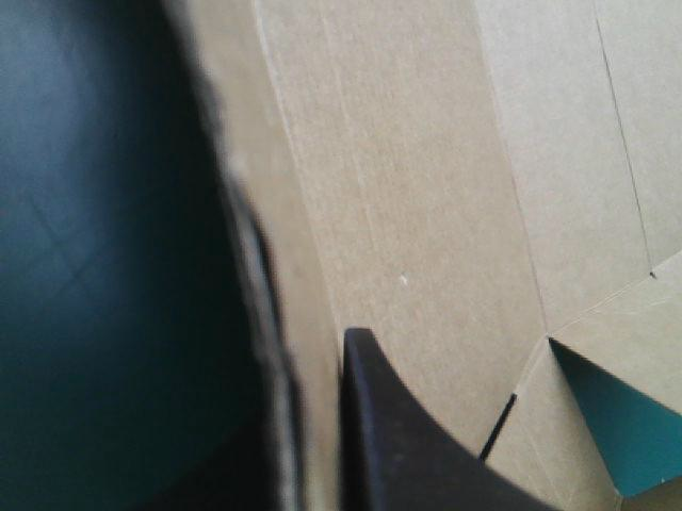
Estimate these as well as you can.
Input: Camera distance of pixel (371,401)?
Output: 8.5 centimeters.
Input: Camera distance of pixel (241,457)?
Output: 6.9 centimeters.
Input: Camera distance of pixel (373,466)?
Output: 6.7 centimeters.
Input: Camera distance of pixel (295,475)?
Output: 6.6 centimeters.
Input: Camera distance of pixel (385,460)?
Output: 6.9 centimeters.
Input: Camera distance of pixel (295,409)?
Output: 8.3 centimeters.
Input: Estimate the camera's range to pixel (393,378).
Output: 9.3 centimeters.
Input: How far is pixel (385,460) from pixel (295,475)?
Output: 1.2 centimeters.
